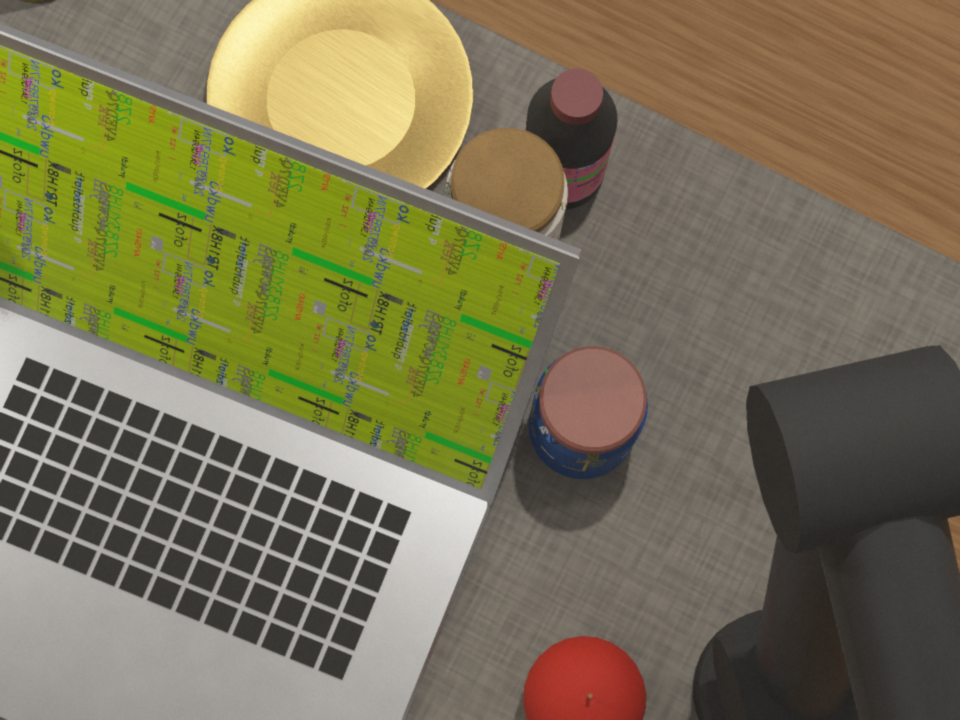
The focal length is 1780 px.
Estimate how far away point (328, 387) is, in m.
1.087
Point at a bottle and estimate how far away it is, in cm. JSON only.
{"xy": [576, 129], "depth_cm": 105.3}
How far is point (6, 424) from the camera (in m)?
1.116
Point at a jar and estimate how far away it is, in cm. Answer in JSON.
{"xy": [587, 412], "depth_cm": 103.9}
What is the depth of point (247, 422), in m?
1.120
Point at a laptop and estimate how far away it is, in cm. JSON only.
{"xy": [238, 405], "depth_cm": 112.3}
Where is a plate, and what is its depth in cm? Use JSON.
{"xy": [350, 80], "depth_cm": 118.0}
